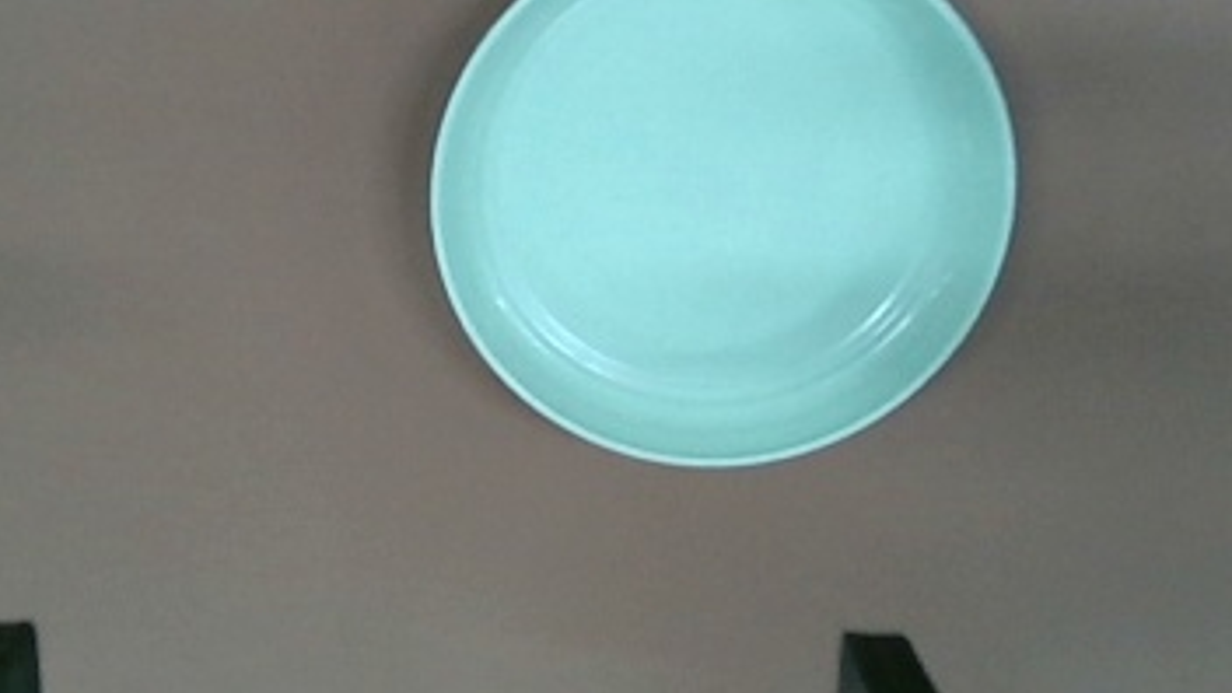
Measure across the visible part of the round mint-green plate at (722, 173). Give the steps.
True size ≈ 19.5 cm
Edges: (435, 189), (1013, 189)
Apparent size = 1013 - 435 = 578 px
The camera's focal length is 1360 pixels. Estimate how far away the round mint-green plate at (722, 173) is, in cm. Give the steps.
Distance from the camera = focal length * true size / apparent size = 1360 * 19.5 / 578 = 45.9 cm
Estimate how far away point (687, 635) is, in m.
0.541
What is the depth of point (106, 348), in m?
0.507
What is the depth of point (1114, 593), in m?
0.532
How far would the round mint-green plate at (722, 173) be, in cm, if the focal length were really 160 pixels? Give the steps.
Distance from the camera = focal length * true size / apparent size = 160 * 19.5 / 578 = 5.4 cm
